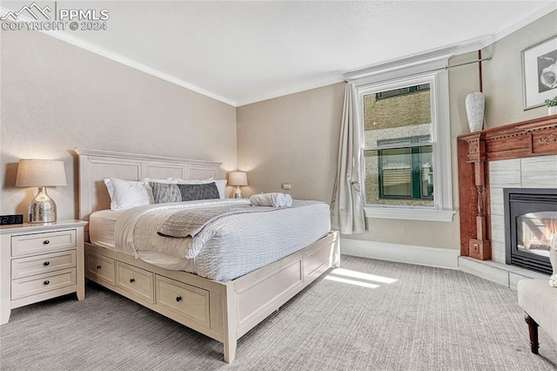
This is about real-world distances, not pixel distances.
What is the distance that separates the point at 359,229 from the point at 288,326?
2.13 m

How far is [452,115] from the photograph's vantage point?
10.3 ft

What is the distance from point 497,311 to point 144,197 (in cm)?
355

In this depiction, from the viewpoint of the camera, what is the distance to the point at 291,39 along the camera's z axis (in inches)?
113

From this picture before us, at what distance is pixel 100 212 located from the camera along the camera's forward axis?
8.64 feet

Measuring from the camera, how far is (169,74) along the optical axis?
3701 mm

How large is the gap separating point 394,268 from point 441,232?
77 cm

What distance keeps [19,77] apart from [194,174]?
2.18 meters

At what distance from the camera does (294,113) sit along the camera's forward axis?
431 centimetres

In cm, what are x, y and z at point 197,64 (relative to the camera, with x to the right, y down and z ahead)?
(-111, -164, 342)

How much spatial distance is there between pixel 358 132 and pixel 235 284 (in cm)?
293

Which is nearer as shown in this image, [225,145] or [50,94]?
[50,94]

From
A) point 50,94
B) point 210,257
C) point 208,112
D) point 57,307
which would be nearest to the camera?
point 210,257

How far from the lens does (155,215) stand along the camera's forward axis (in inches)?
79.0

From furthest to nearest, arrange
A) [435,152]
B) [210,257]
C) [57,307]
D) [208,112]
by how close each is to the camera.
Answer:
[208,112]
[435,152]
[57,307]
[210,257]

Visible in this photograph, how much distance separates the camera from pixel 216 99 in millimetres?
4582

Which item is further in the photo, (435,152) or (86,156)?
(435,152)

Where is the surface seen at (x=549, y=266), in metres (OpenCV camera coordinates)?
(2.51, 0.75, 2.32)

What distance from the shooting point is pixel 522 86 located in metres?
2.59

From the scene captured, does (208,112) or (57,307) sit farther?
(208,112)

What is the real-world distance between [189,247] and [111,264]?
1360 mm

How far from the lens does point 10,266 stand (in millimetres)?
1983

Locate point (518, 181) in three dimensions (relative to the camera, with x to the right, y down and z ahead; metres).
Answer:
(2.48, -0.04, 2.59)
